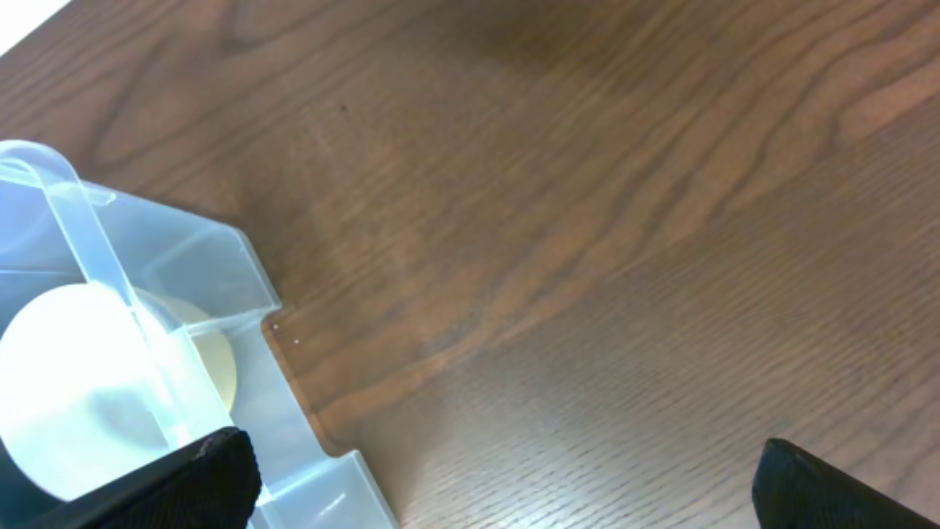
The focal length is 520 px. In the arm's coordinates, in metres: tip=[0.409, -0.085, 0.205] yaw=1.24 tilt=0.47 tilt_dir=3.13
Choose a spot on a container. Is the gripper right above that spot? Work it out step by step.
Container: at (76, 233)
Spot straight below the gripper: (557, 351)
Error right in the image ~ -0.187 m
Error up in the image ~ 0.057 m
Image right, in the arm's axes = (cos(yaw), sin(yaw)) = (cos(1.24), sin(1.24)) = (0.325, 0.946)
Image up, in the arm's axes = (-sin(yaw), cos(yaw)) = (-0.946, 0.325)
Move = error right * image right + error up * image up = -0.187 * (0.325, 0.946) + 0.057 * (-0.946, 0.325) = (-0.115, -0.158) m
Goal = tip + move = (0.409, -0.085) + (-0.115, -0.158) = (0.294, -0.243) m
Distance to move = sqrt((-0.115)**2 + (-0.158)**2) = 0.195 m
Lined up (within 0.02 m)? 0.195 >= 0.02, so no
